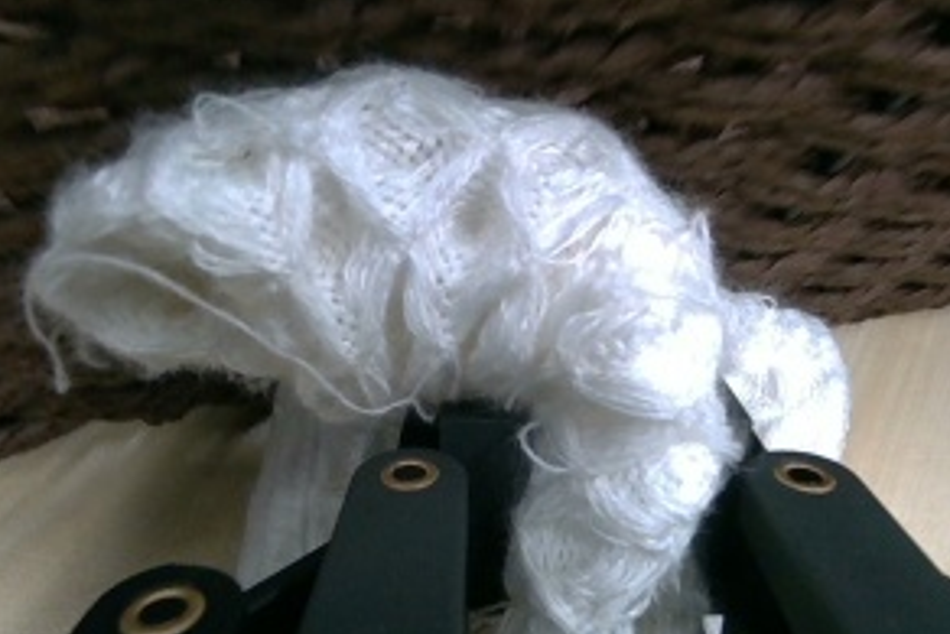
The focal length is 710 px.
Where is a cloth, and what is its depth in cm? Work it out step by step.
Position in the image: (431, 251)
Edge pixels: (63, 184), (717, 490)
Apparent size = sqrt((717 - 63)^2 + (490 - 184)^2) = 722 px
True size: about 7.0 cm
Distance = focal length * true size / apparent size = 710 * 7.0 / 722 = 6.9 cm
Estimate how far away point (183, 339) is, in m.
0.071
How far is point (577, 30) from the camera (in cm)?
6.3
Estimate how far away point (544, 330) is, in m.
0.070
